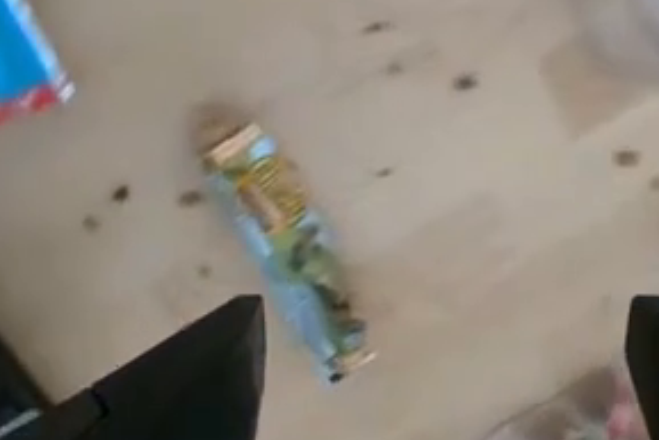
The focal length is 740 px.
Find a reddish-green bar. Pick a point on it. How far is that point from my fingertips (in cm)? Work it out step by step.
Where the fingertips would meet: pixel (447, 322), depth ≈ 10.9 cm
Reddish-green bar: pixel (290, 249), depth ≈ 34.2 cm
Ahead = object depth - fingertip depth = 34.2 - 10.9 = 23.3 cm
Right of the fingertips ≈ -5.0 cm
Down from the fingertips ≈ 0.6 cm
Straight-line distance = √(ahead² + right² + down²) = √(23.3² + (-5.0)² + 0.6²) = 23.8 cm
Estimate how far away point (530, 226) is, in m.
0.392
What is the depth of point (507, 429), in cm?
42.7
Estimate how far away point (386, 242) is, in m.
0.373
